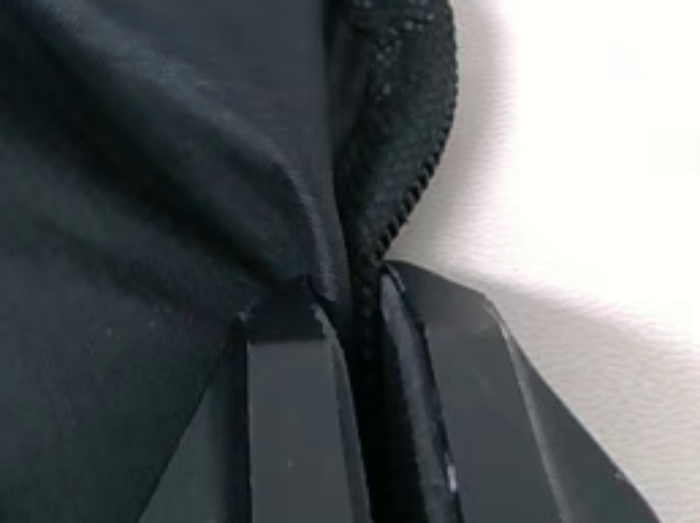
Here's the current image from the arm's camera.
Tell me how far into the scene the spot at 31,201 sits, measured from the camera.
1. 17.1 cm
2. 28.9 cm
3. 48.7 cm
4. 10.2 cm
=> 4
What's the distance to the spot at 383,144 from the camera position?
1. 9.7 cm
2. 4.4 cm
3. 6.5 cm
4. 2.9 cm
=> 1
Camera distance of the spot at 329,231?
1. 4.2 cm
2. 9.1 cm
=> 2
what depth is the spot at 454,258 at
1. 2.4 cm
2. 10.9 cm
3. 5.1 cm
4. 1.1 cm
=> 2
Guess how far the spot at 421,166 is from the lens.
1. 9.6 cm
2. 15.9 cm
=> 1
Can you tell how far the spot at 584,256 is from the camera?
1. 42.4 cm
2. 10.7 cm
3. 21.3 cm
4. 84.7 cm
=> 2
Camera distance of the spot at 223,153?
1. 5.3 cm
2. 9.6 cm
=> 2
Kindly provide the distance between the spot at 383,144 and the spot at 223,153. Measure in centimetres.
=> 1.5 cm
